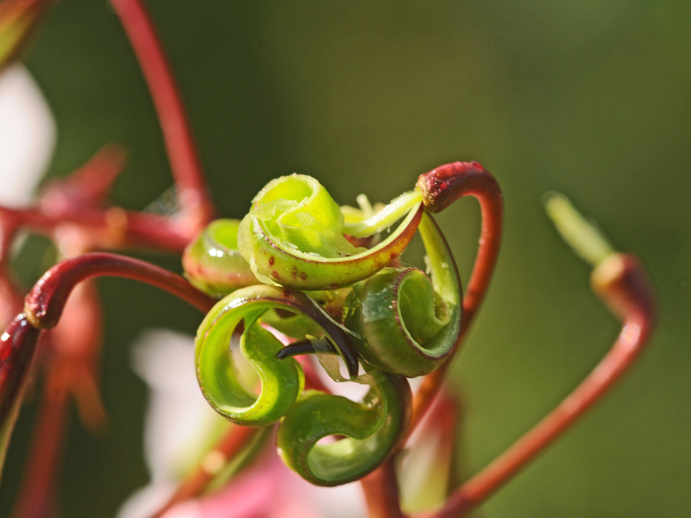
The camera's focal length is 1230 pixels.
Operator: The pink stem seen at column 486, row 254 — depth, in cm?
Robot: 6.6 cm
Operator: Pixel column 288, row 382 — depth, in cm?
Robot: 5.9 cm
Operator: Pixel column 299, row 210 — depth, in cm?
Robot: 5.8 cm
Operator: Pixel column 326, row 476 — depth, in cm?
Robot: 6.0 cm
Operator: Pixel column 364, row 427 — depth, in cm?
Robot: 6.1 cm
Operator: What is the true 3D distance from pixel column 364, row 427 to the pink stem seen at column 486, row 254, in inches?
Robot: 0.5 in
